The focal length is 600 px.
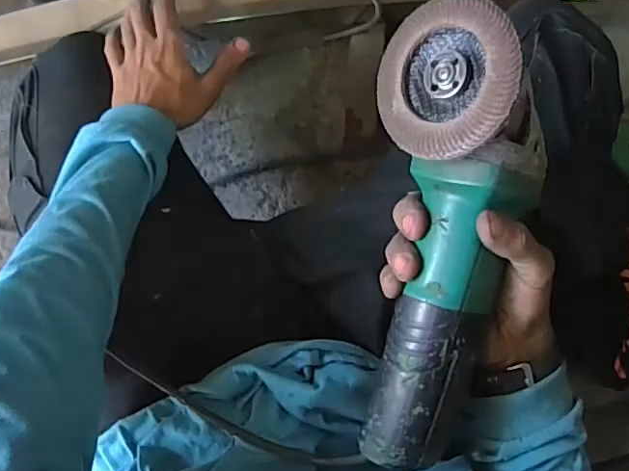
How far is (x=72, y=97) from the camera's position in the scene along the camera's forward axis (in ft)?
1.740

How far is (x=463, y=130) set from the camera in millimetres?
306

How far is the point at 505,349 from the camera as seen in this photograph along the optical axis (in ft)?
1.242

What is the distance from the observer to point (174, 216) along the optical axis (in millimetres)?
512

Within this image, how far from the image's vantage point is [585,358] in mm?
719

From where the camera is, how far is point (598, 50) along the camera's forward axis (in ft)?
1.588

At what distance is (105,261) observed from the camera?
42.1 cm

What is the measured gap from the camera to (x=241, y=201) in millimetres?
772

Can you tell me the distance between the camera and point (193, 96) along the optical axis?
0.515 m
